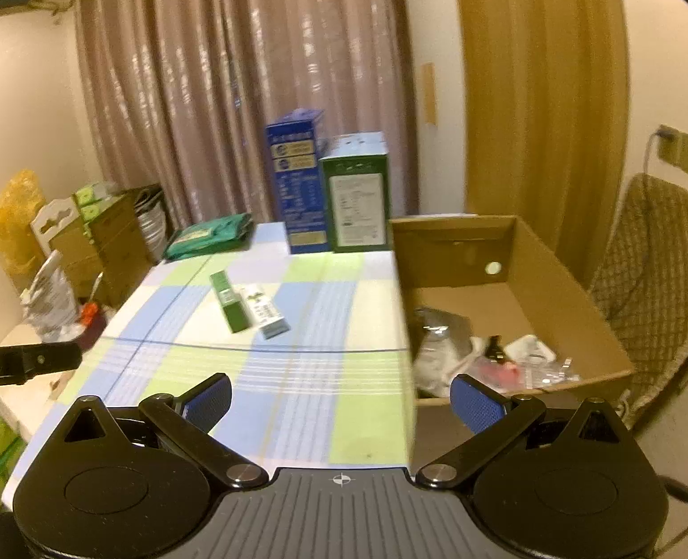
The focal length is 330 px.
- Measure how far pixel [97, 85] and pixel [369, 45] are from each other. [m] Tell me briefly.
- The estimated distance from pixel [369, 45] to pixel [97, 85] is 1.56 m.
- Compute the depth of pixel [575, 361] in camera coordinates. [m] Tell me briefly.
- Pixel [575, 361] has a depth from the camera of 0.32 m.
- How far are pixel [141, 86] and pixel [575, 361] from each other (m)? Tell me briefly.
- Straight-line distance, pixel [141, 86] to pixel [575, 361]: 2.02 m.
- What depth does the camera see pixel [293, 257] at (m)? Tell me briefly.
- Measured from the camera, pixel [293, 257] is 0.71 m away.
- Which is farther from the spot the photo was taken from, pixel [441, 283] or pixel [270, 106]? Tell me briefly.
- Of pixel [441, 283] and pixel [270, 106], the one farther from the camera is pixel [270, 106].
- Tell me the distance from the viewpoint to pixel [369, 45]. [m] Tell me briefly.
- The distance between the lens and pixel [369, 45] is 1.23 m.
